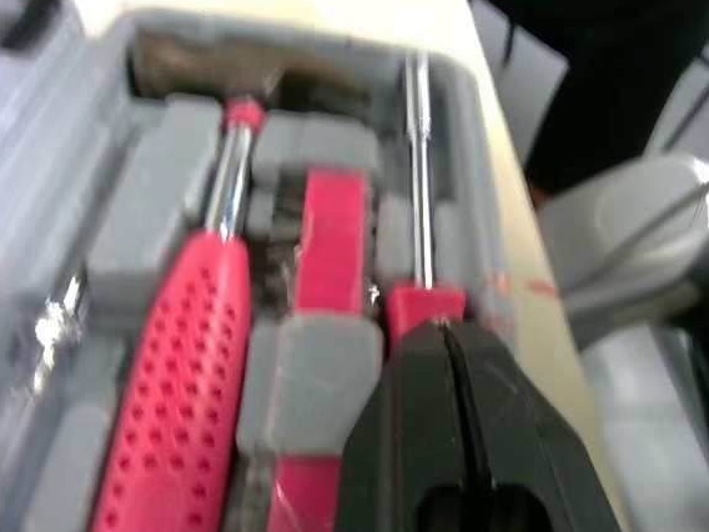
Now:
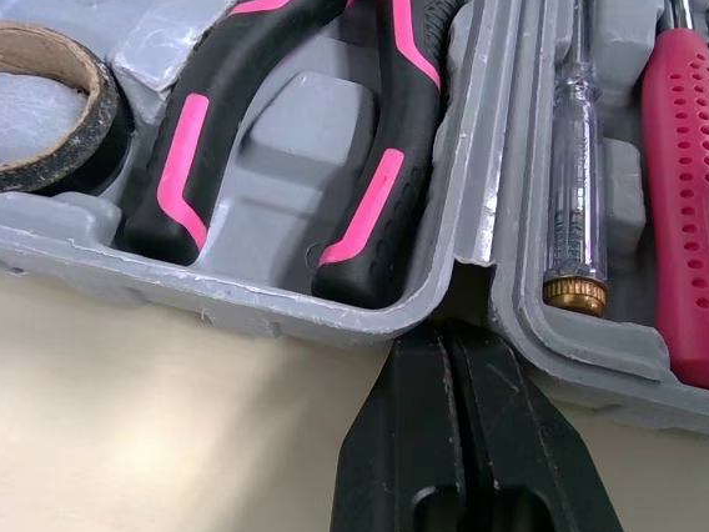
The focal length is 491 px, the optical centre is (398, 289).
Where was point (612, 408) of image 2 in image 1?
out of view
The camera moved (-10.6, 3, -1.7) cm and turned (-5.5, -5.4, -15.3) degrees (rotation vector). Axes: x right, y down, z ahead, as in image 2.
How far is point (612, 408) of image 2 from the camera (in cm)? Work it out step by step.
In image 1: out of view, so can't triangulate
Depth by eye ≈ 8.5 cm
